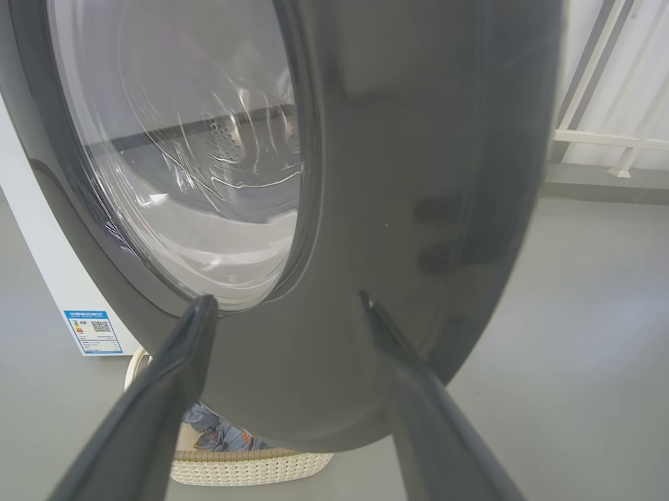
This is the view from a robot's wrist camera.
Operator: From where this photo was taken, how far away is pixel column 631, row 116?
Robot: Around 133.7 centimeters
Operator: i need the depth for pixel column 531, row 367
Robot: Around 68.2 centimeters
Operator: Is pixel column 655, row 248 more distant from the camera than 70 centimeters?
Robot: Yes
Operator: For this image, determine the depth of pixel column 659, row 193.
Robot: Around 139.7 centimeters
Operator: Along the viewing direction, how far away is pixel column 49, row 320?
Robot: Around 59.7 centimeters
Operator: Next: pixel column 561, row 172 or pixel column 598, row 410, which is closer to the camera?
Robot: Pixel column 598, row 410
